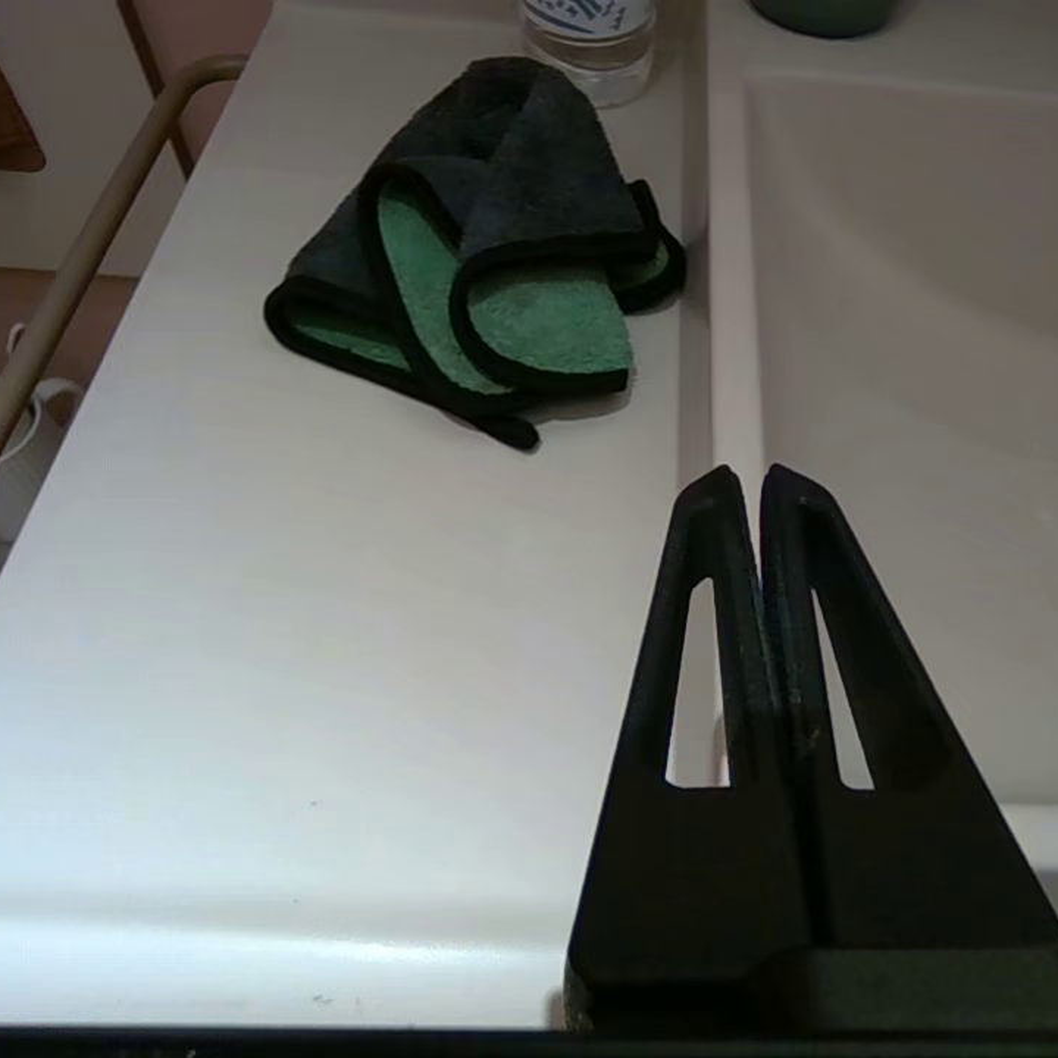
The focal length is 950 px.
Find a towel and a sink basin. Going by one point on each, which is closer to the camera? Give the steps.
Towel: at (479, 262), depth: about 33.6 cm
Sink basin: at (1041, 303), depth: about 47.5 cm
Depths: 33.6 < 47.5
Answer: towel
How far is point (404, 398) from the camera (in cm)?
35.5
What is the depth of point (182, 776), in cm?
27.0
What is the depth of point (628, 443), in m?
0.355
